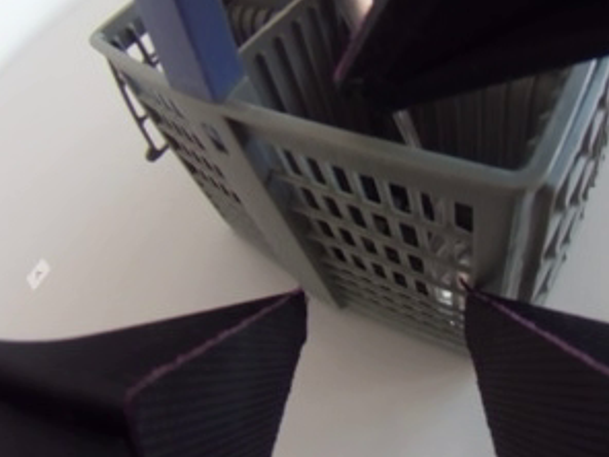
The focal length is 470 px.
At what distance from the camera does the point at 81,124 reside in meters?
0.33

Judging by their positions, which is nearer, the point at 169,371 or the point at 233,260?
the point at 169,371

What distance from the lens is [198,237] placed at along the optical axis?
0.772 feet

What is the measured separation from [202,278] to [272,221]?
0.09 meters

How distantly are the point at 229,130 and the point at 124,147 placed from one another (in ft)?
0.72

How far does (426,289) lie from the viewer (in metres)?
0.13

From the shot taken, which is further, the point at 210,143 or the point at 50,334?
the point at 50,334

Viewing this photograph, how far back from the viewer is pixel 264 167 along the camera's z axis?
0.12m

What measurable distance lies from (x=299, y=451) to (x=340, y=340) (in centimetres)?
4.9

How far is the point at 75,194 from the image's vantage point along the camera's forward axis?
0.942 feet

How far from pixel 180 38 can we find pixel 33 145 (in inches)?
12.99

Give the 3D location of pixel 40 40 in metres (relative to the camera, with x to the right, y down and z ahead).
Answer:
(-0.345, -0.221, 0.488)

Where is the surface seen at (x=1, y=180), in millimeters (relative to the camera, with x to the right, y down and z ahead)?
(-259, -32, 333)

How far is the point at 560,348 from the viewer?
0.06 meters

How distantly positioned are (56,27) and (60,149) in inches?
10.92

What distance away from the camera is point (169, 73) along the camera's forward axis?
0.10 meters

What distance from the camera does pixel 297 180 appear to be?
0.394 feet

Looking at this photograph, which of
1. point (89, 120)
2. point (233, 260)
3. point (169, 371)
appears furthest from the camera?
point (89, 120)

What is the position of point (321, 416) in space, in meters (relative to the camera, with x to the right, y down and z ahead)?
(0.005, 0.073, 0.171)

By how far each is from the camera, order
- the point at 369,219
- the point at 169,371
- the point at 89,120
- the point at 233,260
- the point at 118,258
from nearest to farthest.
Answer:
the point at 169,371
the point at 369,219
the point at 233,260
the point at 118,258
the point at 89,120

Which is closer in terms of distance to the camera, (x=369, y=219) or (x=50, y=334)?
(x=369, y=219)

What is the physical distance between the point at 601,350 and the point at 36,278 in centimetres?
29.3

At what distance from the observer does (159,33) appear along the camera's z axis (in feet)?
0.30
